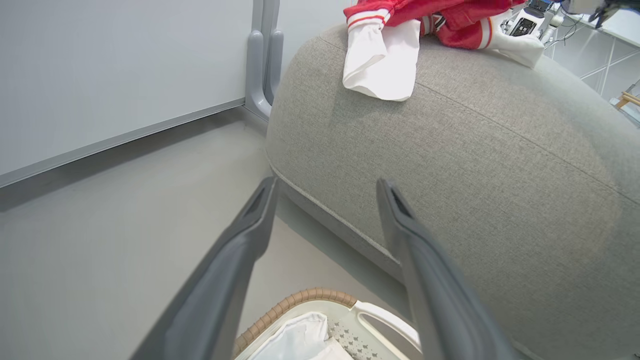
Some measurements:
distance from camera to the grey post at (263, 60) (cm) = 60
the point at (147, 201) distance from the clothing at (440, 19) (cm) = 53
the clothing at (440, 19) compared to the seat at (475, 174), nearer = seat
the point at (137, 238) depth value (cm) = 37
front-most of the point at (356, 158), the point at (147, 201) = point at (356, 158)
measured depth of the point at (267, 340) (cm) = 23
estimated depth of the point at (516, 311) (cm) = 27
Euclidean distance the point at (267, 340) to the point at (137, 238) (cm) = 28
